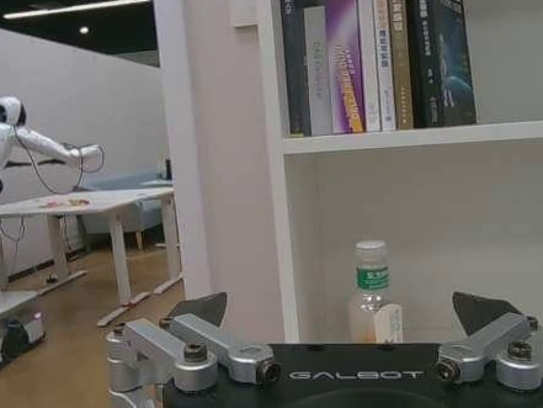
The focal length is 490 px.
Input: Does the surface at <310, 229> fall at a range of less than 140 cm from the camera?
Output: yes
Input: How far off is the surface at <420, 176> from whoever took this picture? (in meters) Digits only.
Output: 0.777
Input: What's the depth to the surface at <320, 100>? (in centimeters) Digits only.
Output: 63.5
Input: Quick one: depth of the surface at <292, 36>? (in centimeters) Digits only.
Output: 61.3
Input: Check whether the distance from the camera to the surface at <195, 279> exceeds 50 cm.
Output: yes
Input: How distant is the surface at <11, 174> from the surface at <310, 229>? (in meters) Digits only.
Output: 4.140
